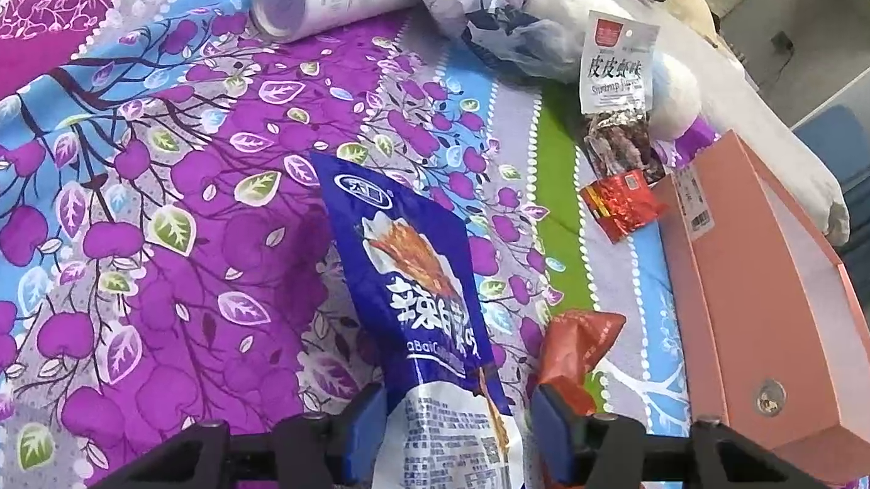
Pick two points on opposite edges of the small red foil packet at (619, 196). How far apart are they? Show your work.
Physical size ~ 5.2 cm
Edges: (608, 176), (638, 229)
Size in pixels = sqrt((638 - 608)**2 + (229 - 176)**2) = 61 px
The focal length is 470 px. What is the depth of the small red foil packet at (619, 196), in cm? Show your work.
Depth = focal length * physical size / size in pixels = 470 * 5.2 / 61 = 40.1 cm
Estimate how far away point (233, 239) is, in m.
0.189
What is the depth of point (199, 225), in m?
0.181
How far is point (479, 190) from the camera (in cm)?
31.5
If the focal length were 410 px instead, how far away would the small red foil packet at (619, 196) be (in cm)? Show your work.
Depth = focal length * physical size / size in pixels = 410 * 5.2 / 61 = 35.0 cm
